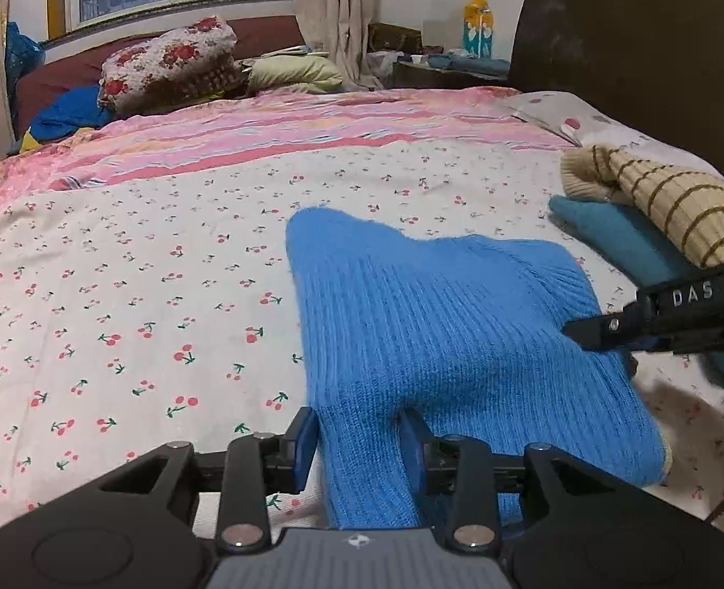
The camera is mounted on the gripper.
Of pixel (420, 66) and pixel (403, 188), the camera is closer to pixel (403, 188).
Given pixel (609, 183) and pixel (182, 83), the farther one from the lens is pixel (182, 83).
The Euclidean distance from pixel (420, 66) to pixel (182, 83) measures 102.8 cm.
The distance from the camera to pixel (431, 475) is 9.4 cm.
